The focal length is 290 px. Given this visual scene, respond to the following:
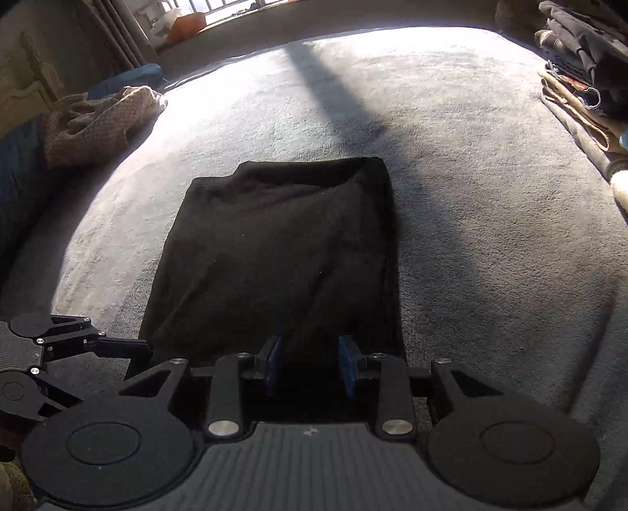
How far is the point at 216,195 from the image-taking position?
31.4 centimetres

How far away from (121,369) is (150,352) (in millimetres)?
49

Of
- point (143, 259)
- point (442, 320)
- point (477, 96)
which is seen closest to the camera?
point (442, 320)

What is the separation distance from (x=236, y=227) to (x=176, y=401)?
0.717 feet

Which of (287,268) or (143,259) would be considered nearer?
(287,268)

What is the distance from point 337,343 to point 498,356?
0.110 m

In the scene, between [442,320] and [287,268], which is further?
[287,268]

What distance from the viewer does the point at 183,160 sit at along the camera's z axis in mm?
424

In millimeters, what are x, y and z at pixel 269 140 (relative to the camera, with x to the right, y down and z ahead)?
(-60, -158, 385)

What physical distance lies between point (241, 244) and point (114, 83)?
1.018 metres

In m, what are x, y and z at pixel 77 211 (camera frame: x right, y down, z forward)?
(-0.490, -0.100, 0.470)

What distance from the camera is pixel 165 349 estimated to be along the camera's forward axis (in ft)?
0.720

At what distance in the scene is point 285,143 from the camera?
14.45 inches

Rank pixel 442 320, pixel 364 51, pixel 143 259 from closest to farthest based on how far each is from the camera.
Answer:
pixel 442 320 < pixel 143 259 < pixel 364 51

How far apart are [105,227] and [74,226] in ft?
0.461

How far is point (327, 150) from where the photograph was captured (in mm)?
335

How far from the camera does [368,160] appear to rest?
0.857 ft

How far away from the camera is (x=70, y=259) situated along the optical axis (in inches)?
14.46

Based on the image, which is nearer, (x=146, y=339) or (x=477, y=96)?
(x=146, y=339)

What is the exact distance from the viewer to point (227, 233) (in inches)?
10.61

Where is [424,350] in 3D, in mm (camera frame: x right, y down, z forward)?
(73, 62, 180)

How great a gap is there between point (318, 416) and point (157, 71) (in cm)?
123.7

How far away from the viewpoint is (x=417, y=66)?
46.3cm
